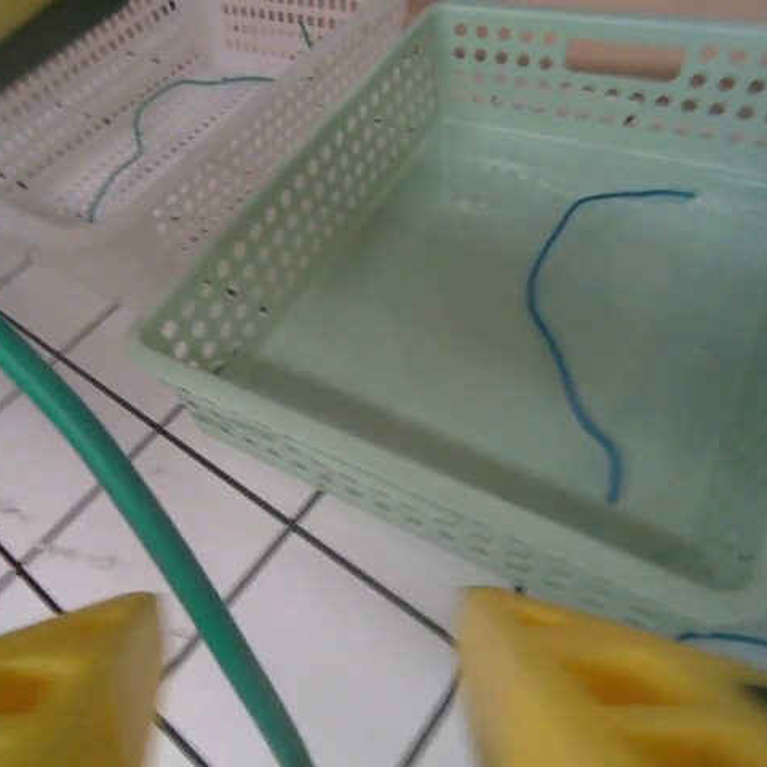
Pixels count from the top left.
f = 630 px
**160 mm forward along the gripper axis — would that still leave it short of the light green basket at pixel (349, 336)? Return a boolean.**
True

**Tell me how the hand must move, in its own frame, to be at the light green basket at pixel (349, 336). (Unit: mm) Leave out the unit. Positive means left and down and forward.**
(-27, 63, 273)

